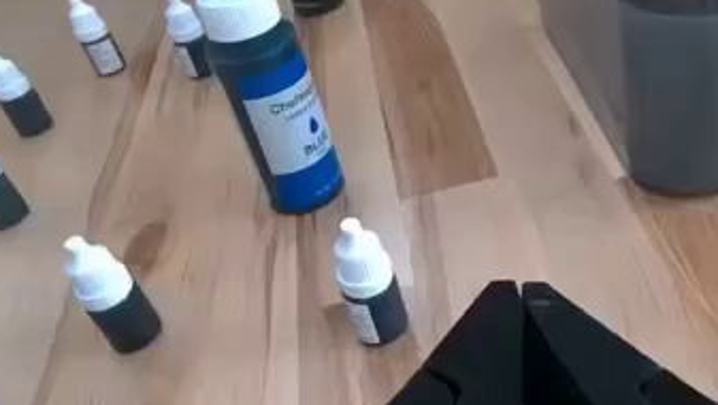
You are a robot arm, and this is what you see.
Input: What is the depth value of the point at <84, 346>, in inches?
Output: The estimated depth of the point at <84, 346> from the camera is 10.7 inches.
Input: what is distance of the point at <254, 357> to the camera
I need it in inches.
Output: The estimated depth of the point at <254, 357> from the camera is 9.8 inches.
Input: Which is nearer in depth, the point at <24, 386> or the point at <488, 90>?
Output: Between the point at <24, 386> and the point at <488, 90>, the lens is nearest to the point at <24, 386>.
Input: How far is the point at <254, 357> to the point at <24, 386>, in inches?
Output: The Euclidean distance from the point at <254, 357> to the point at <24, 386> measures 3.3 inches.
Input: Distance to the point at <414, 128> exceeds distance to the point at <371, 350> by how much, in inches?
Output: The range offset of the point at <414, 128> beyond the point at <371, 350> is 3.6 inches.
Input: distance from camera to the point at <156, 160>, in inches?
Output: The photo places the point at <156, 160> at a depth of 14.1 inches.
